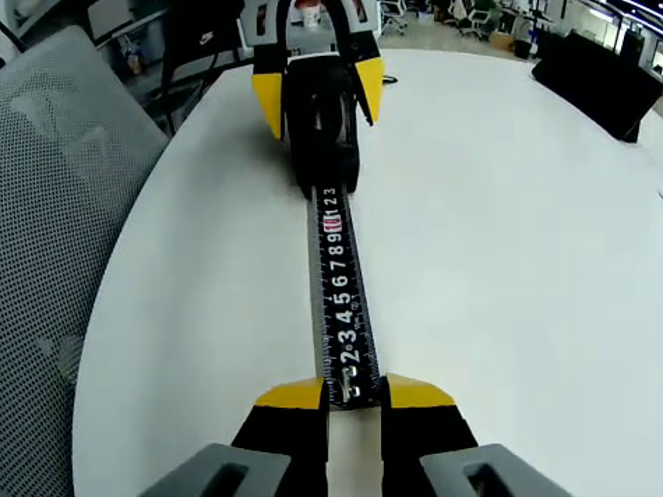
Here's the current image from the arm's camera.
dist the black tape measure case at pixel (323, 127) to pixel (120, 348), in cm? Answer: 18.6 cm
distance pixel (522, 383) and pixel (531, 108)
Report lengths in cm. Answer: 35.9 cm
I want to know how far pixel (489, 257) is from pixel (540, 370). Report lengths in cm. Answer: 7.6 cm
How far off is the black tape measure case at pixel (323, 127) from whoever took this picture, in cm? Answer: 16.9 cm
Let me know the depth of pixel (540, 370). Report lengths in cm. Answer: 11.5 cm
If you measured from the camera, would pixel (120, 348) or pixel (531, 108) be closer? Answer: pixel (120, 348)
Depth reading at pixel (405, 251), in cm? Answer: 17.0 cm
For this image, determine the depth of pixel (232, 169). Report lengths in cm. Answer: 24.0 cm
